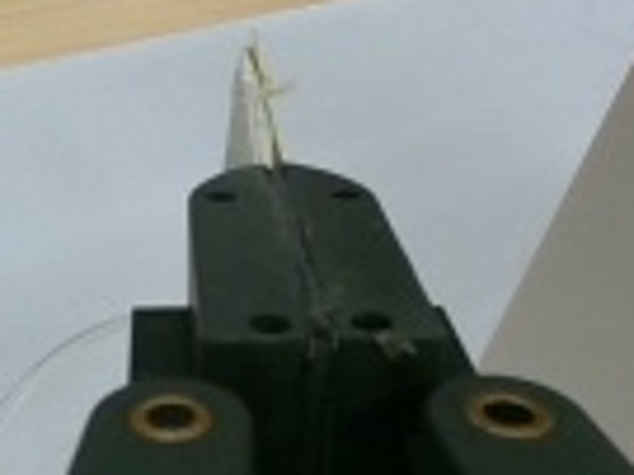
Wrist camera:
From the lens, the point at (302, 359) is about 8.2cm away.
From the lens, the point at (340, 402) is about 8.2cm away.
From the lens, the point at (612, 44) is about 43.9cm away.
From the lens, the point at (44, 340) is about 26.8cm away.
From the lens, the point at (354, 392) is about 8.2cm away.
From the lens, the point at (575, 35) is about 44.0cm away.
